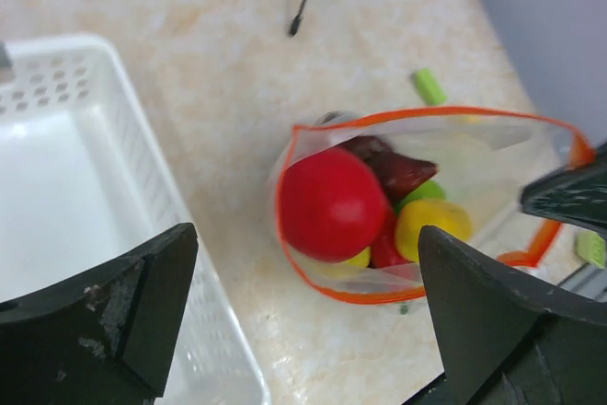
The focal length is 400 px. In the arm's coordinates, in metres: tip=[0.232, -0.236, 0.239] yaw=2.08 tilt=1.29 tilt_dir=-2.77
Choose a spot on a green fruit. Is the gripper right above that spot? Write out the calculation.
Green fruit: at (429, 190)
Where the gripper would land: (210, 285)
Offset right in the image ≈ 0.152 m
Offset up in the image ≈ 0.077 m
Image right, in the arm's axes = (cos(yaw), sin(yaw)) = (cos(2.08), sin(2.08)) = (-0.487, 0.873)
Image up, in the arm's axes = (-sin(yaw), cos(yaw)) = (-0.873, -0.487)
Move = offset right · image right + offset up · image up = 0.152 · (-0.487, 0.873) + 0.077 · (-0.873, -0.487) = (-0.141, 0.095) m
New position = tip + move = (0.232, -0.236) + (-0.141, 0.095) = (0.091, -0.141) m
Length of the move = √((-0.141)² + 0.095²) = 0.170 m
Lined up (within 0.02 m)? 0.170 ≥ 0.02, so no
